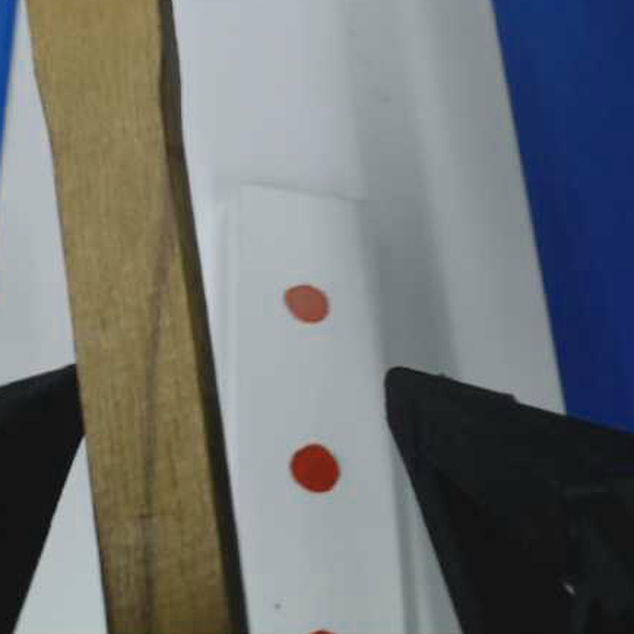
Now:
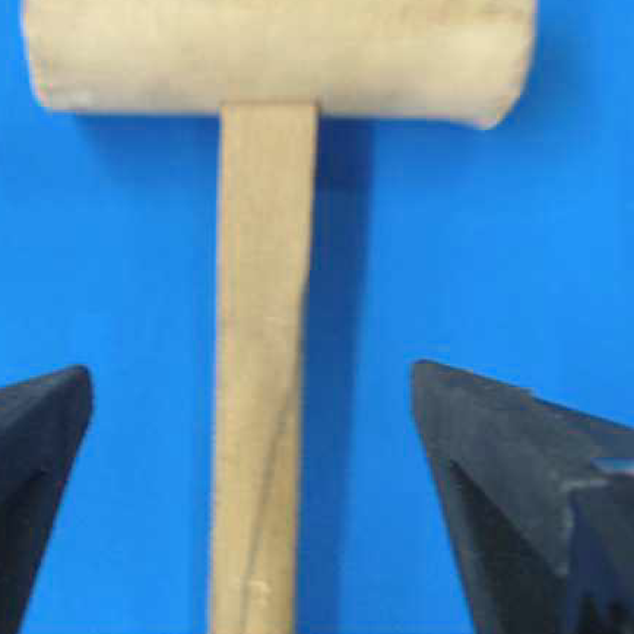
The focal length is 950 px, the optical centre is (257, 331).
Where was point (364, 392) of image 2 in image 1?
out of view
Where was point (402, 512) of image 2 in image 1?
out of view
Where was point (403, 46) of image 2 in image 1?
out of view
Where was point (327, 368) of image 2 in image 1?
out of view
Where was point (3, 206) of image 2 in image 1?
out of view
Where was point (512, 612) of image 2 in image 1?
on the gripper
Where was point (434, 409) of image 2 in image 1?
on the gripper
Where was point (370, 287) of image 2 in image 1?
out of view
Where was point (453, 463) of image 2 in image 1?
on the gripper
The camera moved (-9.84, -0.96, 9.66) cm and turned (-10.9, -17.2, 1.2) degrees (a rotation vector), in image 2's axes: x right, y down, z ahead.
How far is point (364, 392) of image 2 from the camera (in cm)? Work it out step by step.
Same point in image 1: out of view, so can't triangulate
Estimated depth ≈ 22.3 cm
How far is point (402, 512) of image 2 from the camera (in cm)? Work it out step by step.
Same point in image 1: out of view, so can't triangulate
Estimated depth ≈ 21.7 cm
